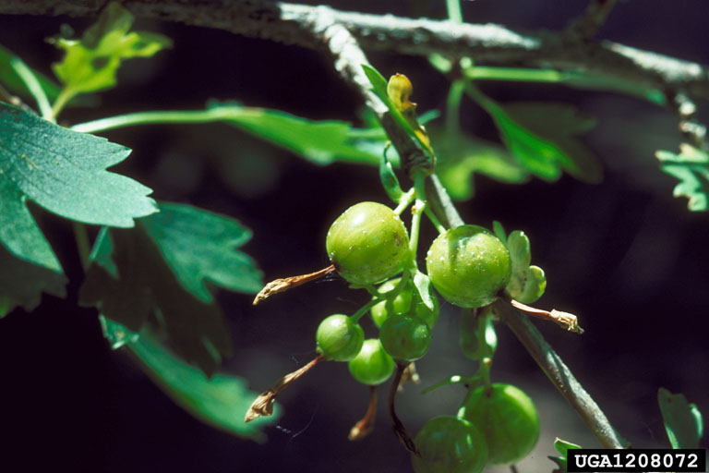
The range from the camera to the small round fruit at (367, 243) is 8.7 cm.
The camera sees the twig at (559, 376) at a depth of 8.7 cm.
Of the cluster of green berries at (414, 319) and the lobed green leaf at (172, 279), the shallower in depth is the cluster of green berries.
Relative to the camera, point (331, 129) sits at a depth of 14.8 cm.
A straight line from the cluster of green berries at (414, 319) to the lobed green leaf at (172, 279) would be 5.1 cm long.
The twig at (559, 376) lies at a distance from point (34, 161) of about 5.3 cm.
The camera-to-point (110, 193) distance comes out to 9.5 cm.
